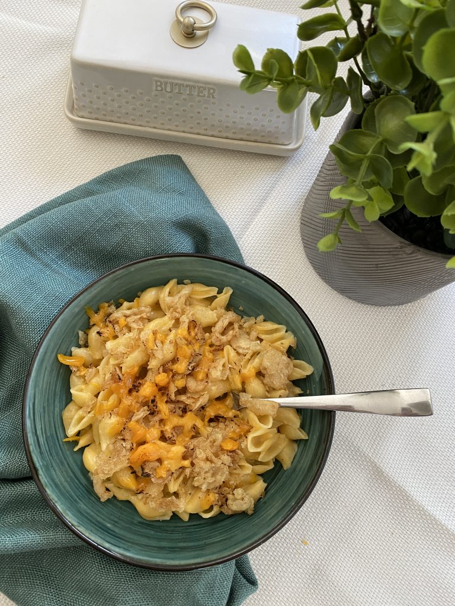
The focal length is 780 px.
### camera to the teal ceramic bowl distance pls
45.5cm

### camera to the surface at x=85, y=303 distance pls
46.5cm

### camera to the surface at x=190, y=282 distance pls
48.8cm

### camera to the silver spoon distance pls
45.8cm

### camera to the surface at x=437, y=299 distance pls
53.7cm

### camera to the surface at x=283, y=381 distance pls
46.2cm

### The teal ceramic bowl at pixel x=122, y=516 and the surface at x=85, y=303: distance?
12.7cm

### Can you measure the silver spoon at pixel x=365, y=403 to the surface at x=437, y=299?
11.9cm

